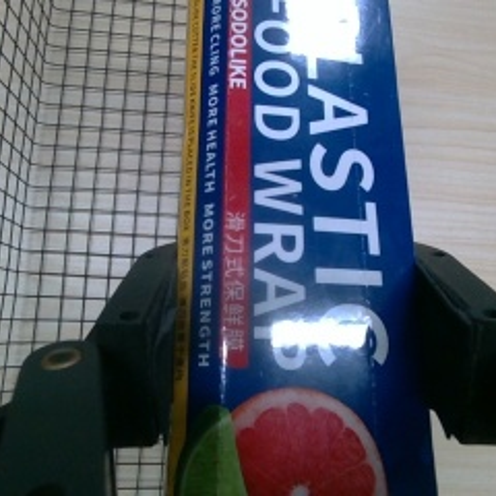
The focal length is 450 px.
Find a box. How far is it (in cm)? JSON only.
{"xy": [300, 414], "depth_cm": 7.9}
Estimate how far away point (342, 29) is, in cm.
10.9
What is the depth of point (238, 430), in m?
0.077
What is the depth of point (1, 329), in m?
0.253
